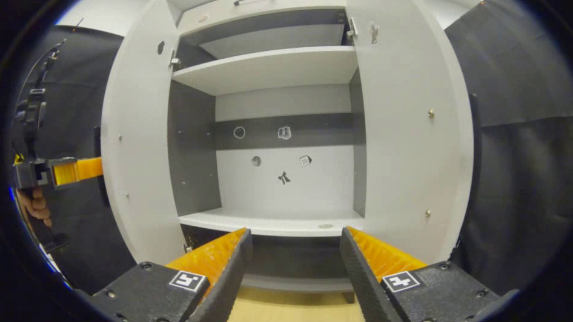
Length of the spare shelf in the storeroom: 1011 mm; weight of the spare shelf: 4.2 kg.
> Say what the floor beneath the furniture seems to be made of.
It looks like pale wood or a wood-effect material.
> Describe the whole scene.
A white and grey cabinet stands with both doors open, showing nearly empty shelves with a few small marks or stickers on the back panel. Two black and orange gripper fingers reach in from the bottom of the view. Dark sheeting hangs on both sides, and part of a person's hand and another orange-and-black device show at the left.
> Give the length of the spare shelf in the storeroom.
1011 mm
> Find the distance between pixel 229,72 and pixel 263,255.
666 mm
> Please give distance of pixel 346,40 from the spot at 275,175.
531 mm
> Depth reading at the spot at 275,175?
652 mm
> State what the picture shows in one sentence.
A gripper with black and orange fingers faces an open, mostly empty white and grey cabinet.
> Estimate the real-world distance between pixel 344,173 and pixel 403,259.
535 mm
